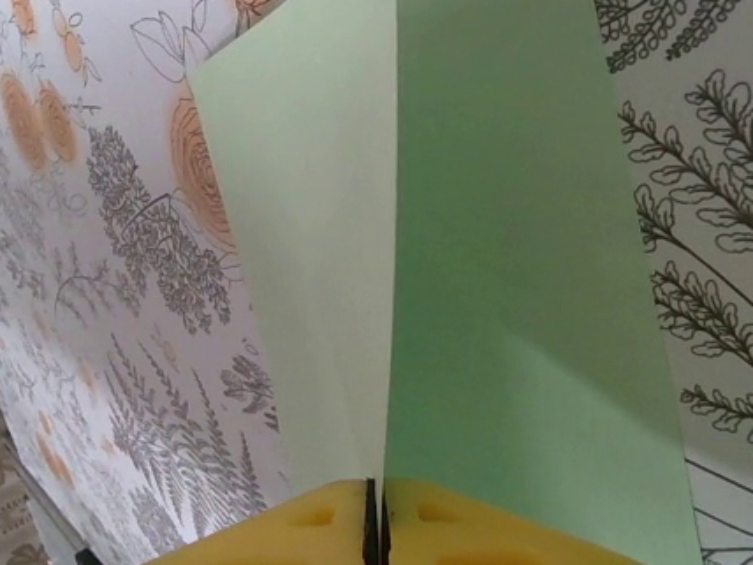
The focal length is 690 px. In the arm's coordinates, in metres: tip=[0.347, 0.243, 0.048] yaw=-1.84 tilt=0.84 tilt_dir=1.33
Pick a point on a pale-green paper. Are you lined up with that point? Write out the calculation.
Pale-green paper: at (532, 396)
Going straight down, the gripper lands at: (532, 397)
Gap right in the image ≈ 0.000 m
Gap up in the image ≈ 0.000 m
Image right, in the arm's axes = (cos(yaw), sin(yaw)) = (cos(-1.84), sin(-1.84)) = (-0.266, -0.964)
Image up, in the arm's axes = (-sin(yaw), cos(yaw)) = (0.964, -0.266)
Move = gap right × image right + gap up × image up = 0.000 × (-0.266, -0.964) + 0.000 × (0.964, -0.266) = (0.000, 0.000) m
Target = tip + move = (0.347, 0.243) + (0.000, 0.000) = (0.347, 0.243) m
Length of the move = √(0.000² + 0.000²) = 0.000 m
Lined up (within 0.02 m)? 0.000 < 0.02, so yes
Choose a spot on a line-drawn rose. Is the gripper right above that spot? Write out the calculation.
Line-drawn rose: at (196, 178)
Going straight down, the gripper lands at: (532, 397)
Gap right in the image ≈ -0.106 m
Gap up in the image ≈ 0.011 m
Image right, in the arm's axes = (cos(yaw), sin(yaw)) = (cos(-1.84), sin(-1.84)) = (-0.266, -0.964)
Image up, in the arm's axes = (-sin(yaw), cos(yaw)) = (0.964, -0.266)
Move = gap right × image right + gap up × image up = -0.106 × (-0.266, -0.964) + 0.011 × (0.964, -0.266) = (0.039, 0.099) m
Target = tip + move = (0.347, 0.243) + (0.039, 0.099) = (0.386, 0.342) m
Length of the move = √(0.039² + 0.099²) = 0.106 m
Lined up (within 0.02 m)? 0.106 ≥ 0.02, so no
